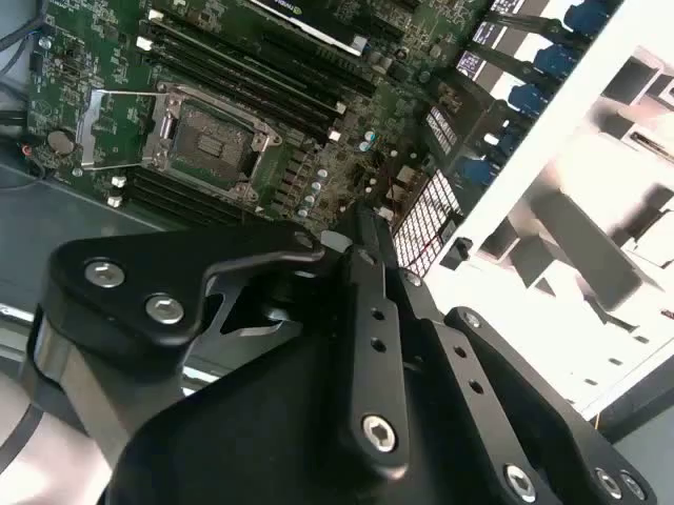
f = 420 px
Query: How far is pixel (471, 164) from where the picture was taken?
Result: 224 mm
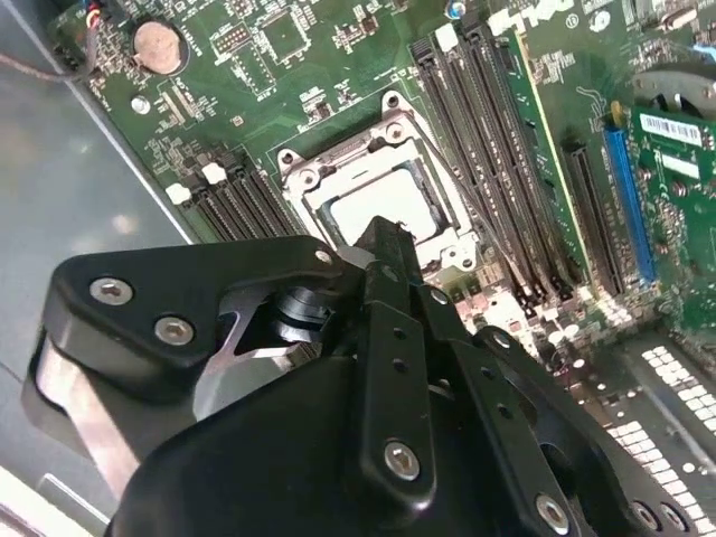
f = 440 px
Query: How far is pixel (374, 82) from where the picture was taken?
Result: 200 mm
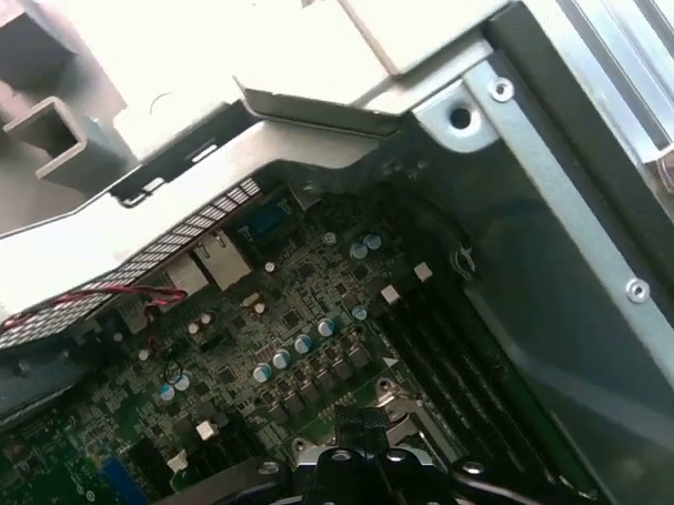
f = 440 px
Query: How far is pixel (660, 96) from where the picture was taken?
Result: 263 mm
